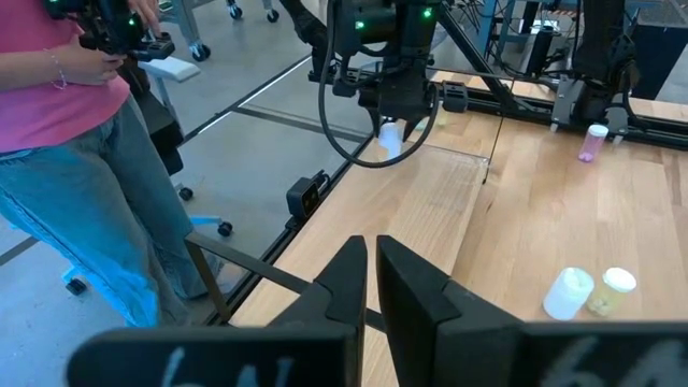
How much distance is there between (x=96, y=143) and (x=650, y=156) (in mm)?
1106

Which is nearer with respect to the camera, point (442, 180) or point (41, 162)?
point (442, 180)

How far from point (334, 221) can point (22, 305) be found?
1.720 metres

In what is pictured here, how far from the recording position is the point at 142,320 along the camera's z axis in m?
1.057

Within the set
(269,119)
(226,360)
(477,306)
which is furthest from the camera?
(269,119)

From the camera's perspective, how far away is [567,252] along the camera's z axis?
1.537ft

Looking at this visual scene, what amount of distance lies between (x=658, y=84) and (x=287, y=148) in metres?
2.344

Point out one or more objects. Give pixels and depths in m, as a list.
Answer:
- bottle (389, 137): 0.532 m
- person (74, 161): 0.721 m

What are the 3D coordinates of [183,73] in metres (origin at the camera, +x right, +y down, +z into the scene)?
(-0.548, -0.407, 1.188)

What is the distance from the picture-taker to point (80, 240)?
31.85 inches

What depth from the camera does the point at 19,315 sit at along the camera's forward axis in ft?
4.648

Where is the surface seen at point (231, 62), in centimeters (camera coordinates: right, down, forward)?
(-109.9, -127.9, 343.4)

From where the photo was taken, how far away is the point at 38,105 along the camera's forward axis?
0.615 metres

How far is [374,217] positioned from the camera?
18.82 inches

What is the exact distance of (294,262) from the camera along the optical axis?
0.429m

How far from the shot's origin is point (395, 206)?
1.608 feet

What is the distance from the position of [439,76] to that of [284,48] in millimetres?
3099
